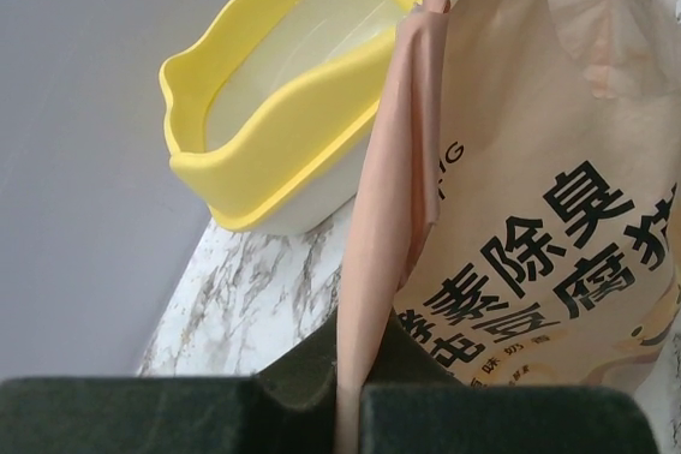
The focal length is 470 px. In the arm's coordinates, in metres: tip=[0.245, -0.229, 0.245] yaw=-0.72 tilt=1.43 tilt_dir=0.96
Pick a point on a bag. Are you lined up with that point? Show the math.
Bag: pixel (548, 278)
Spot straight below the gripper: (429, 332)
Error right in the picture ≈ 0.042 m
Error up in the picture ≈ 0.017 m
Picture right, in the arm's axes = (cos(yaw), sin(yaw)) = (cos(-0.72), sin(-0.72)) = (0.752, -0.659)
Picture up, in the arm's axes = (-sin(yaw), cos(yaw)) = (0.659, 0.752)
Move = error right × picture right + error up × picture up = 0.042 × (0.752, -0.659) + 0.017 × (0.659, 0.752) = (0.043, -0.015) m
Goal = tip + move = (0.245, -0.229) + (0.043, -0.015) = (0.288, -0.244) m
Length of the move = √(0.043² + (-0.015)²) = 0.046 m
Lined up (within 0.02 m)? 0.046 ≥ 0.02, so no
